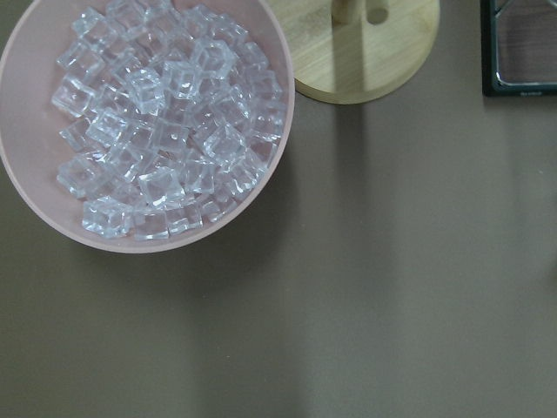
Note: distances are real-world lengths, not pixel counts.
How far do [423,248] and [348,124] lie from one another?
0.400 ft

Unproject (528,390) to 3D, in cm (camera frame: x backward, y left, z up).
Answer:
(-32.4, -20.2, -14.8)

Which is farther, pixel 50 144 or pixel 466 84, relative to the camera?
pixel 466 84

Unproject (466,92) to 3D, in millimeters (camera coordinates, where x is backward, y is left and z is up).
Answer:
(-339, -157, 97)

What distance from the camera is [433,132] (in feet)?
1.114

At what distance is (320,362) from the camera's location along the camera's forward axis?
1.109 ft

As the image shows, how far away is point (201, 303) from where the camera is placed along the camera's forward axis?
0.348 meters

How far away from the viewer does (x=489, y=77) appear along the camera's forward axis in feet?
1.077

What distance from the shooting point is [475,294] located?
1.085 feet

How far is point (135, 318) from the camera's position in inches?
13.87

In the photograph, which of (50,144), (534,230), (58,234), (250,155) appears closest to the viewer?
(250,155)

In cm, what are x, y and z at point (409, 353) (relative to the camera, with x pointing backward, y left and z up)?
(-33.3, -10.7, -12.1)

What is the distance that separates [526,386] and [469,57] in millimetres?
275

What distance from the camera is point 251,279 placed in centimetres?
34.6

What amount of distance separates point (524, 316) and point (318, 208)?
18.9cm

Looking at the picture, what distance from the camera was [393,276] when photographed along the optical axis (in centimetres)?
33.6

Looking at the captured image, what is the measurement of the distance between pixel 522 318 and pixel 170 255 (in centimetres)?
29.9

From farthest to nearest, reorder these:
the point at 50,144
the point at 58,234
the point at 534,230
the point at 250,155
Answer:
the point at 58,234 > the point at 534,230 > the point at 50,144 > the point at 250,155

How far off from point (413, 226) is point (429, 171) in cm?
4.9

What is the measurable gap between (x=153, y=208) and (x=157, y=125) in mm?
68

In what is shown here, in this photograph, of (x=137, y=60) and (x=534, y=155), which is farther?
(x=534, y=155)

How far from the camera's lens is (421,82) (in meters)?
0.342
